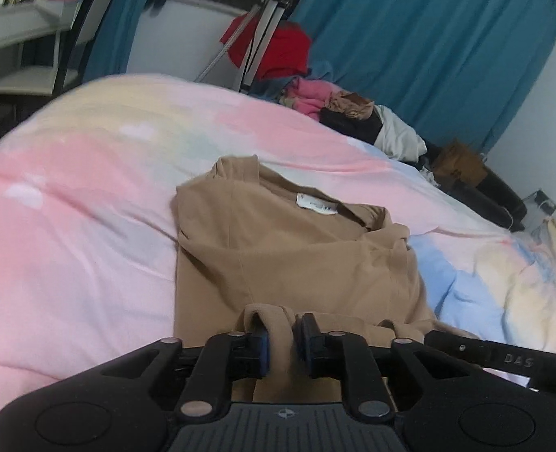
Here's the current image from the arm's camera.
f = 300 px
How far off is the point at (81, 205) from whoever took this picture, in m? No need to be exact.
0.29 metres
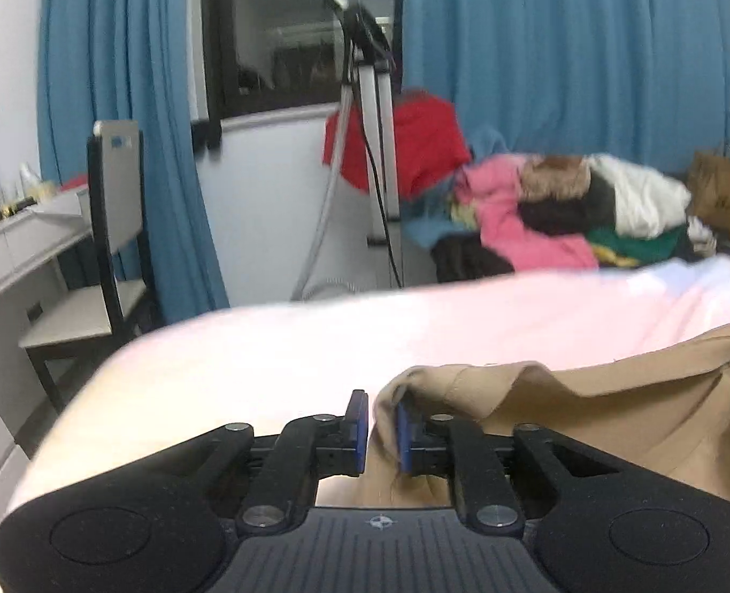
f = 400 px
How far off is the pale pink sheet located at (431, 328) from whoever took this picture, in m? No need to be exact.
0.29 metres
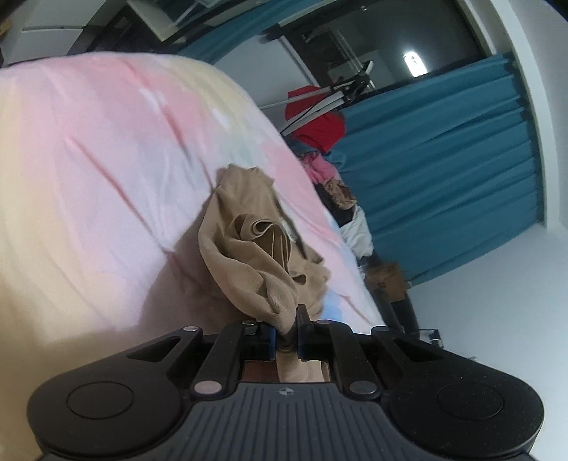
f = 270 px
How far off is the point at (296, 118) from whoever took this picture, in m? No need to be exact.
1.21 metres
